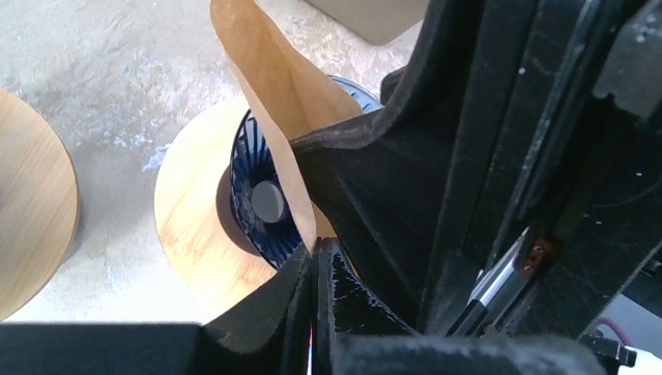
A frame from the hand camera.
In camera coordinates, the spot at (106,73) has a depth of 34.7 cm.
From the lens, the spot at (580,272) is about 7.6 cm away.
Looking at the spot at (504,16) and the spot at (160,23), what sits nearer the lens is the spot at (504,16).
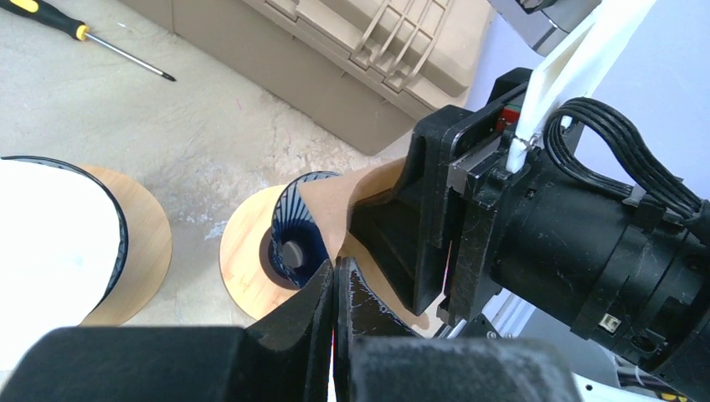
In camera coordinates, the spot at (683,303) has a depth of 11.0 cm.
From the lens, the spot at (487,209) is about 11.9 cm away.
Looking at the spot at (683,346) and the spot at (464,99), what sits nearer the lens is the spot at (683,346).
